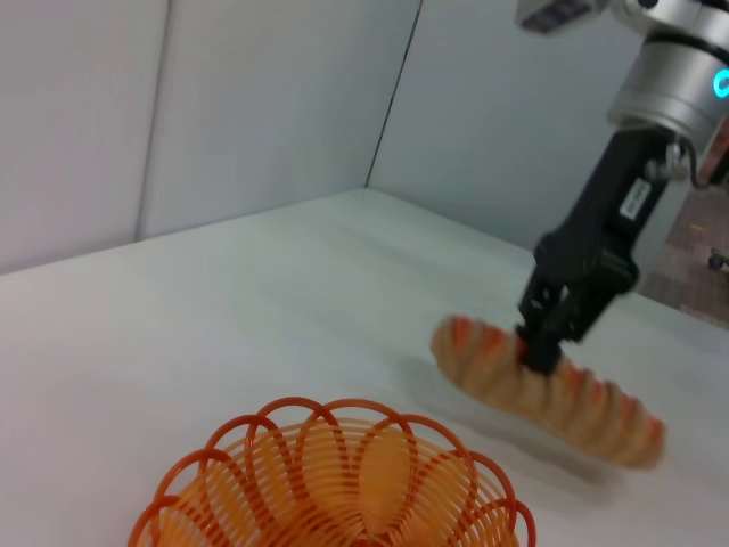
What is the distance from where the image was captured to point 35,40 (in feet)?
1.292

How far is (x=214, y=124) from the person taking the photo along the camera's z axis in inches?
21.91

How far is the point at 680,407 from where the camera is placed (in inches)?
20.18

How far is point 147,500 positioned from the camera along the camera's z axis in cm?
29.2

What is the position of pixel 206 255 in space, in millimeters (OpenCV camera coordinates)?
(-116, -16, 536)

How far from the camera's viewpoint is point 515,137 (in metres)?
0.783

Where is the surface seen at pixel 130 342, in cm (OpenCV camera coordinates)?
(-12.9, 3.8, 39.8)

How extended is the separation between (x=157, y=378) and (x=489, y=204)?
1.743ft

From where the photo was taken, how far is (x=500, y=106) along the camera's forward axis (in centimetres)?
78.0

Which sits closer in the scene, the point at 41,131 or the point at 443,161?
the point at 41,131

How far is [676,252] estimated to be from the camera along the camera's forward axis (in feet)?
10.656

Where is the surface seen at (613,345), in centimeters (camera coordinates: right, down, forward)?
(21.5, 5.8, 58.7)

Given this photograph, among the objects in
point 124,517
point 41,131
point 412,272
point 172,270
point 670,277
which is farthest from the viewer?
point 670,277

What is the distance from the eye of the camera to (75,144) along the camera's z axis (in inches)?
17.61

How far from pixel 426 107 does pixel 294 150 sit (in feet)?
0.684

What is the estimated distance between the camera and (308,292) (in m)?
0.525

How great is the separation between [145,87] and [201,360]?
20.3 centimetres

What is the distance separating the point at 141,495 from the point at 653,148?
11.30 inches

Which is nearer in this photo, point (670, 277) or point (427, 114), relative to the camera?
point (427, 114)

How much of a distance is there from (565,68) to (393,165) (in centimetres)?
22.0

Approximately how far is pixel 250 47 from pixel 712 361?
47.6 cm

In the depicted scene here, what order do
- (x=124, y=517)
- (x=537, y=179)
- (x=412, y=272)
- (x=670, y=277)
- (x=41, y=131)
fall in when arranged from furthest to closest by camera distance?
(x=670, y=277), (x=537, y=179), (x=412, y=272), (x=41, y=131), (x=124, y=517)

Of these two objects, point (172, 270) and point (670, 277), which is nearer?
point (172, 270)
